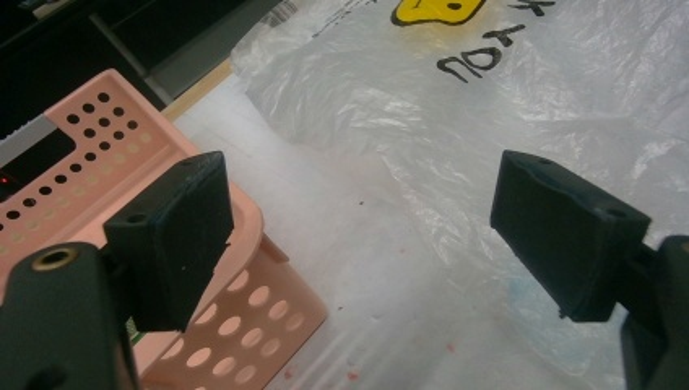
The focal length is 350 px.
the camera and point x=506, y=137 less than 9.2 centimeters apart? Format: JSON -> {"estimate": false}
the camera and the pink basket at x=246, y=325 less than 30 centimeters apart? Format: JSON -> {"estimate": true}
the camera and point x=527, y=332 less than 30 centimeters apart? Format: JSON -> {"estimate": true}
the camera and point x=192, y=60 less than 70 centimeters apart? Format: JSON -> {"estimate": false}
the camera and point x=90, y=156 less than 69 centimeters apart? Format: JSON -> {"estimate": true}
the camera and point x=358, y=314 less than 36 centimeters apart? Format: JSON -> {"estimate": true}
